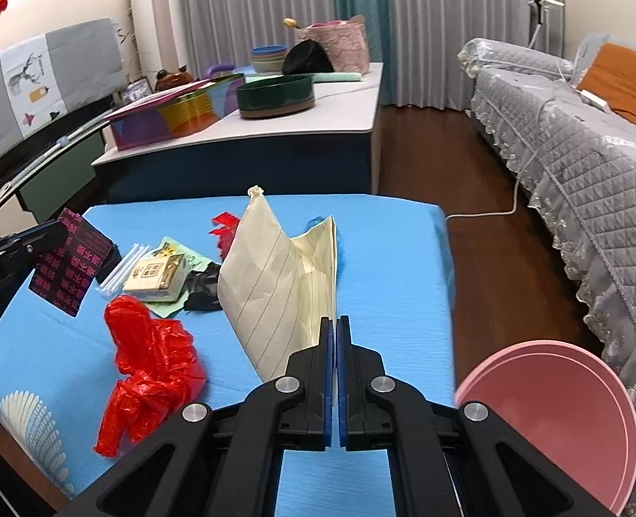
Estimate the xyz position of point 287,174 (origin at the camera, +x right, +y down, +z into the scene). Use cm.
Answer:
(-4.7, -12.4, 43.1)

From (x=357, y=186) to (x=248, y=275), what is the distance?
340 mm

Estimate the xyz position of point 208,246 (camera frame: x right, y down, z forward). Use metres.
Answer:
(-0.145, -0.016, 0.375)

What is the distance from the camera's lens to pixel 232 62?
1.907 m

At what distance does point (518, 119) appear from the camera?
0.811 m

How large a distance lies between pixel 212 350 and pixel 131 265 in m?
0.195

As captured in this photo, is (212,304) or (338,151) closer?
(212,304)

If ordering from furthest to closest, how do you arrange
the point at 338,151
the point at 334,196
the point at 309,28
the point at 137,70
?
the point at 137,70, the point at 309,28, the point at 334,196, the point at 338,151

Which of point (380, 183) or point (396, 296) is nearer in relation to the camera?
point (396, 296)

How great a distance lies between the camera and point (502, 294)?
0.641 m

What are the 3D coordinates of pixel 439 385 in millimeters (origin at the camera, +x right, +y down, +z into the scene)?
(94, 101, 206)

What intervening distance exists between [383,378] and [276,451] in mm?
37

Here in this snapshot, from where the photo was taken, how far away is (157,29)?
135.1 centimetres

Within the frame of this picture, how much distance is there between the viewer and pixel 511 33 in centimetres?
132.4

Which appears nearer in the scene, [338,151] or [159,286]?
[159,286]

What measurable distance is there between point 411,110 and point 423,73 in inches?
12.13

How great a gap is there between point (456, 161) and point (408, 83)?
1.013 m

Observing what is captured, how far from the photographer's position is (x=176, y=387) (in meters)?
0.191

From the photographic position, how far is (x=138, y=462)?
0.151ft

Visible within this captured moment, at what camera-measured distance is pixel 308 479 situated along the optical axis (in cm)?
16.5

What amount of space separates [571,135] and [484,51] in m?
1.043

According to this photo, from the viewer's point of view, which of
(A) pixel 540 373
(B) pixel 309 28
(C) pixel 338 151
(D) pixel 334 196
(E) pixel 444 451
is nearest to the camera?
(E) pixel 444 451

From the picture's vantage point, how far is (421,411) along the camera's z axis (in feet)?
0.215
